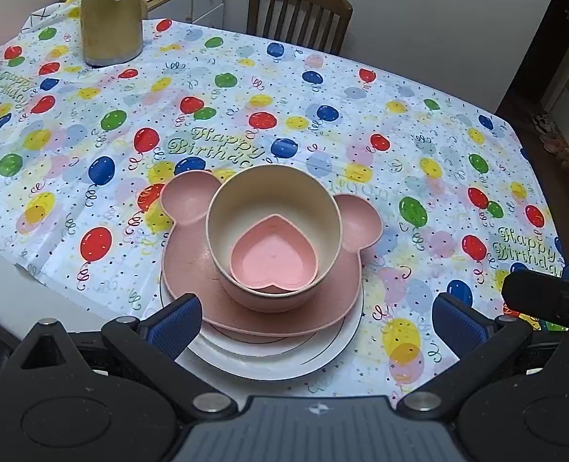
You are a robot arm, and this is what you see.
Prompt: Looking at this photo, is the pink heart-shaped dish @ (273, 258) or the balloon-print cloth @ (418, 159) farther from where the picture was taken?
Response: The balloon-print cloth.

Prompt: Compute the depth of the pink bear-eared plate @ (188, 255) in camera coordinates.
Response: 35.7 cm.

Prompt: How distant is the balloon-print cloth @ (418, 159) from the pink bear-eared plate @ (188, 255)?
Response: 40.7 cm.

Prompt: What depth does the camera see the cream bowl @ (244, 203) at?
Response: 31.6 cm.

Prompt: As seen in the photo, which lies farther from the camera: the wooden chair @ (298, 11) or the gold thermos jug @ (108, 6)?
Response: The wooden chair.

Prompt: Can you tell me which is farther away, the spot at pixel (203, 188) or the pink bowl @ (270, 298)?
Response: The spot at pixel (203, 188).

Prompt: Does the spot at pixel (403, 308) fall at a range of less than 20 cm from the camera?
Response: Nope.

